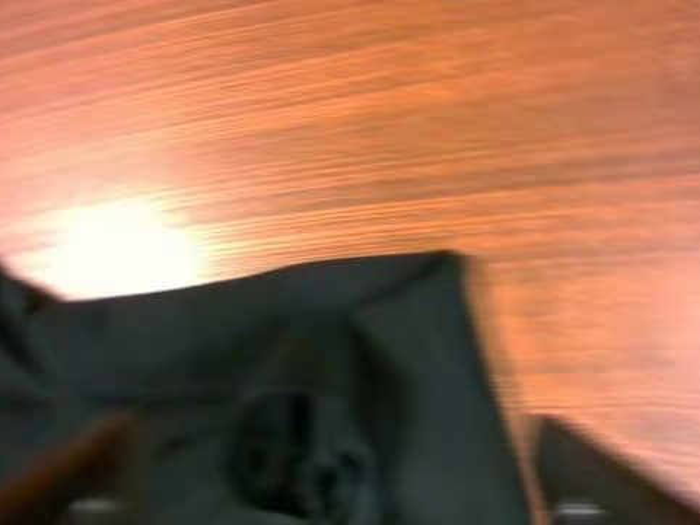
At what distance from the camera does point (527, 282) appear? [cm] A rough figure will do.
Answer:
Somewhere near 26 cm.
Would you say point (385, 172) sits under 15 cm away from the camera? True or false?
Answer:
false
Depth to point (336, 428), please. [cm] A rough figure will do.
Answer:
Around 26 cm.
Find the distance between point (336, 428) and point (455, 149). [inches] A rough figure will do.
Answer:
Around 7 in.
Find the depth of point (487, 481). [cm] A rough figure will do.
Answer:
Close to 25 cm.
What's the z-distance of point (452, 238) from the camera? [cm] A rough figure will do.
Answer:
About 27 cm from the camera.
